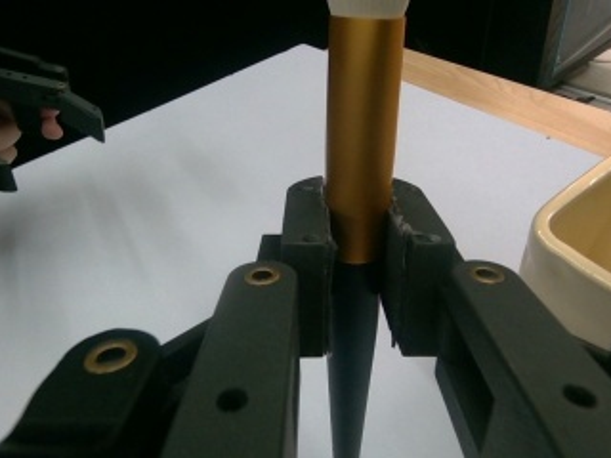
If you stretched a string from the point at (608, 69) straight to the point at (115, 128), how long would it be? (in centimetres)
192.4cm
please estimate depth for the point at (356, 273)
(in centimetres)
9.9cm
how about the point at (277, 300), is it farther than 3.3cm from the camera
yes
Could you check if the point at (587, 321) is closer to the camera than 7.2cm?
no
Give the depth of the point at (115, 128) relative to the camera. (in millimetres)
533mm
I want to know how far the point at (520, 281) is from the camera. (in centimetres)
7.1cm
